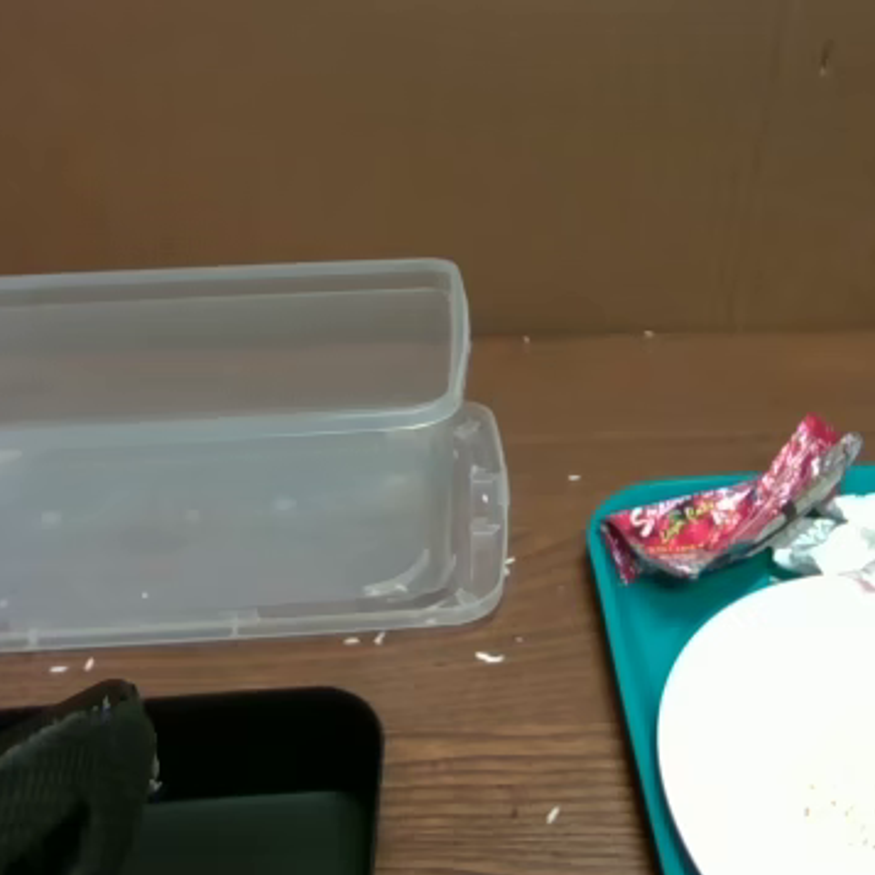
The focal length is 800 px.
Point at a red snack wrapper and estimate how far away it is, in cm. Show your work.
Position in the image: (675, 537)
Edges: (618, 567), (859, 445)
Span in pixels = sqrt((859 - 618)^2 + (567 - 445)^2) = 270 px
True span: about 13.3 cm
Distance from the camera = focal length * true span / span in pixels = 800 * 13.3 / 270 = 39.4 cm
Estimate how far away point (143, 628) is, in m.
0.337
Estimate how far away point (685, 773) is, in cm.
26.0
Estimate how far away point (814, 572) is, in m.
0.353
